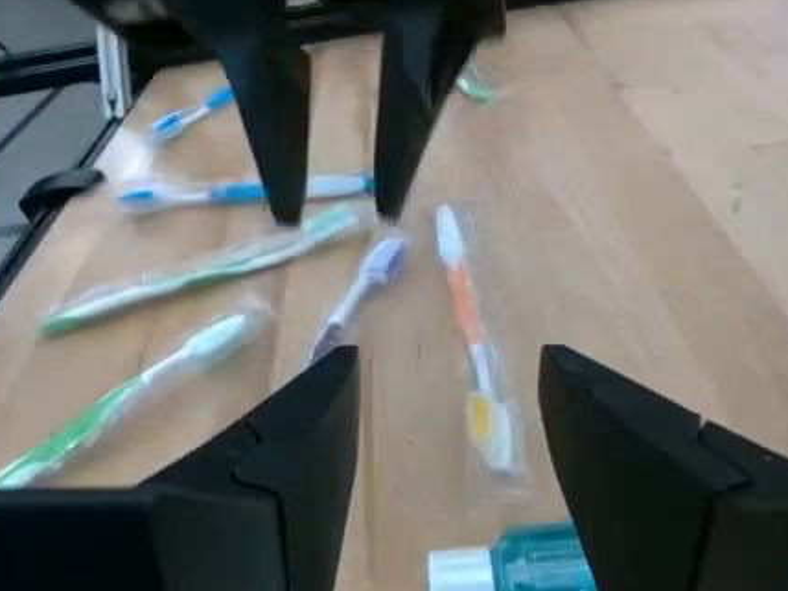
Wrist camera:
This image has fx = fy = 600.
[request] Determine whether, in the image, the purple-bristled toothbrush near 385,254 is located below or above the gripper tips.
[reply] above
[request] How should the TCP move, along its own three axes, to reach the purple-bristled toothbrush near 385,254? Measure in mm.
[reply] left by 14 mm, down by 50 mm, forward by 205 mm
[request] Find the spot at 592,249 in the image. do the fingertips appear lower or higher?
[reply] lower
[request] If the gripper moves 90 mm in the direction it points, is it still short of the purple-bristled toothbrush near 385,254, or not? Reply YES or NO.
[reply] YES
